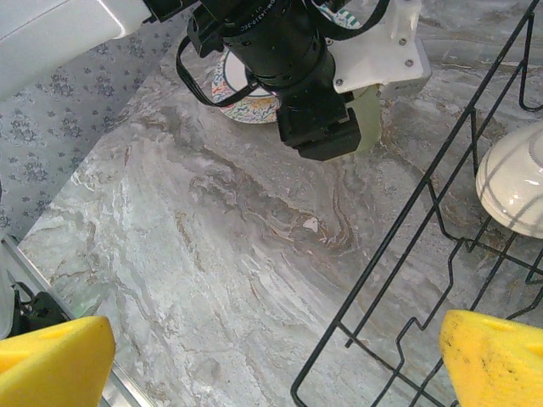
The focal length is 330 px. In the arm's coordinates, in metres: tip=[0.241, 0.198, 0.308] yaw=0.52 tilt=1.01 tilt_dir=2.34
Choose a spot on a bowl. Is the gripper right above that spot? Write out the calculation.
Bowl: pixel (510, 174)
Going straight down, the gripper lands at: (382, 373)
Error right in the picture ~ 0.144 m
Error up in the picture ~ 0.149 m
Picture right, in the arm's axes = (cos(yaw), sin(yaw)) = (cos(0.52), sin(0.52)) = (0.868, 0.497)
Picture up, in the arm's axes = (-sin(yaw), cos(yaw)) = (-0.497, 0.868)
Move = error right * picture right + error up * picture up = 0.144 * (0.868, 0.497) + 0.149 * (-0.497, 0.868) = (0.051, 0.201) m
Target = tip + move = (0.241, 0.198) + (0.051, 0.201) = (0.292, 0.399) m
Distance to move = sqrt(0.051**2 + 0.201**2) = 0.207 m
Lined up (within 0.02 m)? 0.207 >= 0.02, so no
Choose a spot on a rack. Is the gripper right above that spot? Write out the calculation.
Rack: pixel (462, 243)
Going straight down, the gripper lands at: (382, 373)
Error right in the picture ~ 0.104 m
Error up in the picture ~ 0.120 m
Picture right, in the arm's axes = (cos(yaw), sin(yaw)) = (cos(0.52), sin(0.52)) = (0.868, 0.497)
Picture up, in the arm's axes = (-sin(yaw), cos(yaw)) = (-0.497, 0.868)
Move = error right * picture right + error up * picture up = 0.104 * (0.868, 0.497) + 0.120 * (-0.497, 0.868) = (0.031, 0.156) m
Target = tip + move = (0.241, 0.198) + (0.031, 0.156) = (0.272, 0.354) m
Distance to move = sqrt(0.031**2 + 0.156**2) = 0.159 m
Lined up (within 0.02 m)? 0.159 >= 0.02, so no
